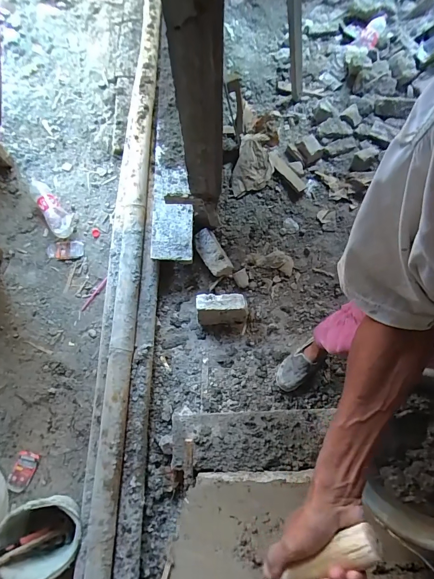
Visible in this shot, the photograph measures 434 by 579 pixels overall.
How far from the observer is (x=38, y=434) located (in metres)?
1.277

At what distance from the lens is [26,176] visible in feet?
5.225

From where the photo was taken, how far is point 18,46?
6.437ft

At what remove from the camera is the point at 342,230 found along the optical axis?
154.4 cm

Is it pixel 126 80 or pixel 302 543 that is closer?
pixel 302 543

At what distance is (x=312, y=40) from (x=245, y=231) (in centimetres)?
133.6

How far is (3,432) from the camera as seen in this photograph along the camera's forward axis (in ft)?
4.159

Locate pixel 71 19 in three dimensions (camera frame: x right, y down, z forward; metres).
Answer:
(-0.929, -1.717, 2.106)

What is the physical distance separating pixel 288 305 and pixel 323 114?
1.088m

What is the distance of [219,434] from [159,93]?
149.5cm

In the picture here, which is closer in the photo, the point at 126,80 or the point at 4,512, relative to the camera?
the point at 4,512

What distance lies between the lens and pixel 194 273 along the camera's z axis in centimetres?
141.4

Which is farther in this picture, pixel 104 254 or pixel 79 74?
pixel 79 74

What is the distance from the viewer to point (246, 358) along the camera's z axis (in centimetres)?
132.7

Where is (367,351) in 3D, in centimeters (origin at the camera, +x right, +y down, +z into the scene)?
(17.0, 7.1, 37.4)

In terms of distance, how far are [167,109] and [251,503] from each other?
152.6 centimetres

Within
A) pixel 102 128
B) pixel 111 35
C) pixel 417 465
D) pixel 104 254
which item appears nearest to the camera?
pixel 417 465

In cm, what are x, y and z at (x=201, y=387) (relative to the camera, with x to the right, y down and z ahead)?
(-5.9, 38.0, 128.9)

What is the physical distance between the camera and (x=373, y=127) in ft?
5.583

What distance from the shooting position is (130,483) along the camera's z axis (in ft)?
3.604

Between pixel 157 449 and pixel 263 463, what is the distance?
1.286 feet

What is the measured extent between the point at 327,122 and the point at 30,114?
155.9 centimetres

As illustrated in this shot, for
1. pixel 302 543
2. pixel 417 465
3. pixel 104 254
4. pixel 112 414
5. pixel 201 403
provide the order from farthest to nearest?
pixel 104 254, pixel 201 403, pixel 112 414, pixel 417 465, pixel 302 543
